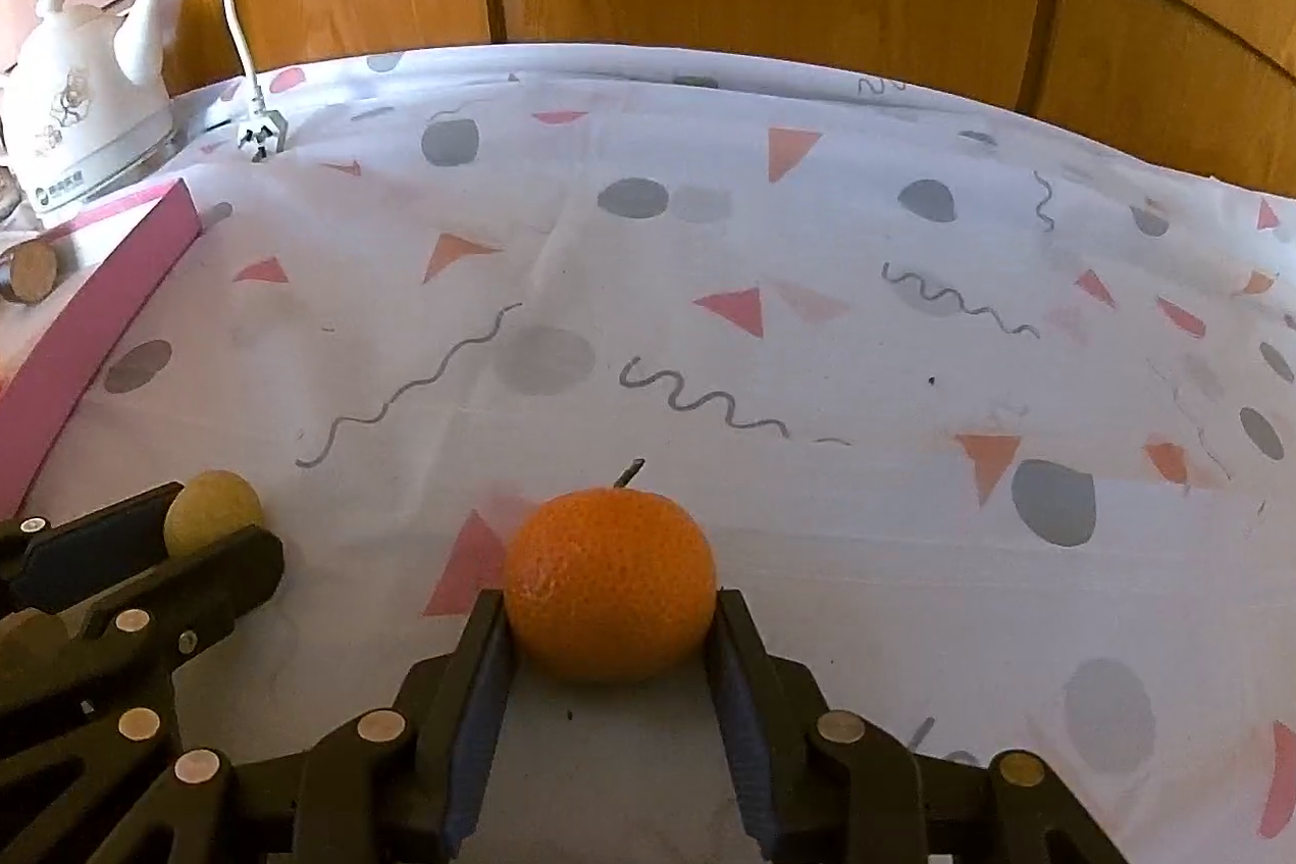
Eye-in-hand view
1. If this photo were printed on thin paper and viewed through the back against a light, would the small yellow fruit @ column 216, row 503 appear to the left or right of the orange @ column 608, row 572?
right
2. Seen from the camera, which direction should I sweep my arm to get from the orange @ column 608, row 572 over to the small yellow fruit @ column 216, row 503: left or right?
left
